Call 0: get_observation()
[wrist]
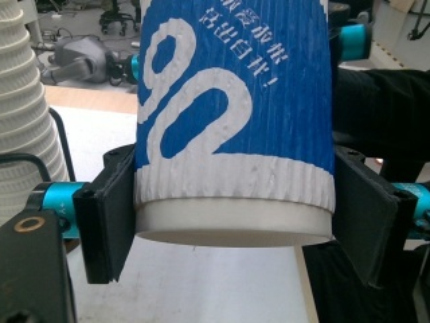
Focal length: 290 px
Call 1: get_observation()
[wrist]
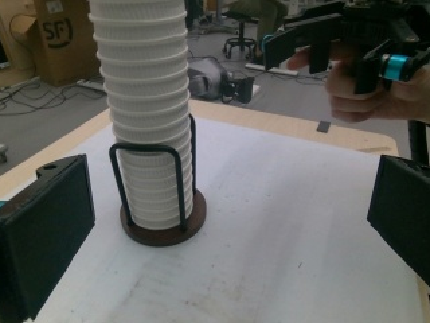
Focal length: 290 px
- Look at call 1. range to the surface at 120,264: 31.0 cm
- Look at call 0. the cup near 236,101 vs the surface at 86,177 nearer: The cup near 236,101
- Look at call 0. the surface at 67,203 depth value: 8.1 cm
